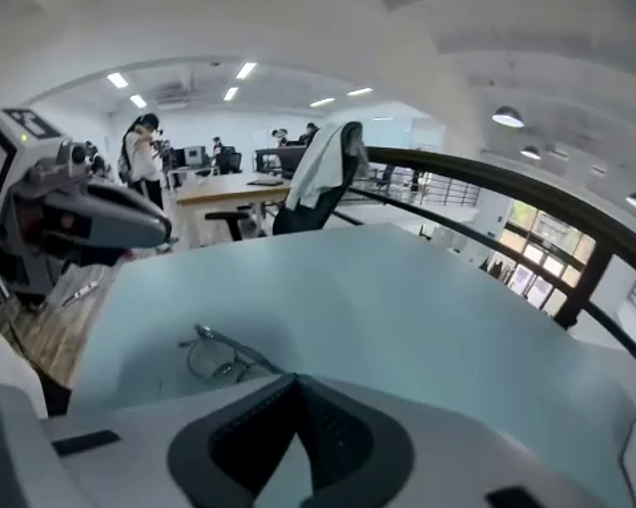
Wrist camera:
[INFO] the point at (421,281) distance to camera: 377 millimetres
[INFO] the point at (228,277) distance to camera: 327 millimetres
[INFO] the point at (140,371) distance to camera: 148 millimetres
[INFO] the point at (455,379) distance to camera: 186 millimetres
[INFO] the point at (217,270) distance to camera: 342 millimetres
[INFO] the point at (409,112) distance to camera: 4151 millimetres
